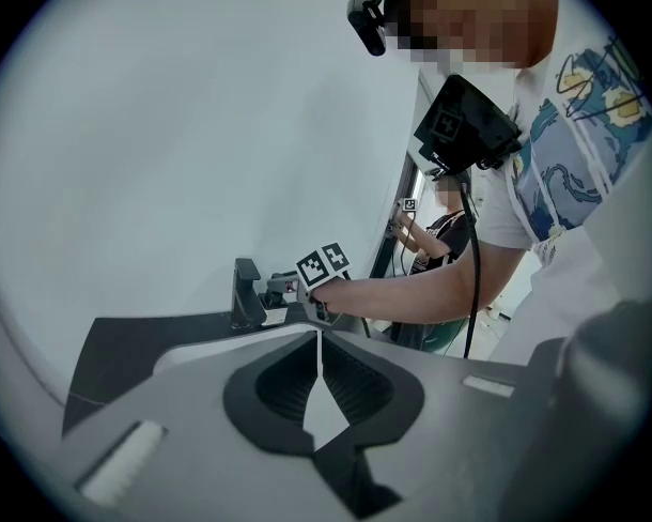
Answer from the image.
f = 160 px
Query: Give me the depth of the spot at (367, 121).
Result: About 0.468 m
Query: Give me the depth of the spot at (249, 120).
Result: About 0.271 m
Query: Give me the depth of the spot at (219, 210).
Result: About 0.315 m
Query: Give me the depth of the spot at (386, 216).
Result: About 0.774 m
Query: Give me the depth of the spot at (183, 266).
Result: About 0.300 m
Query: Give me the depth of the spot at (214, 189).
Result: About 0.291 m
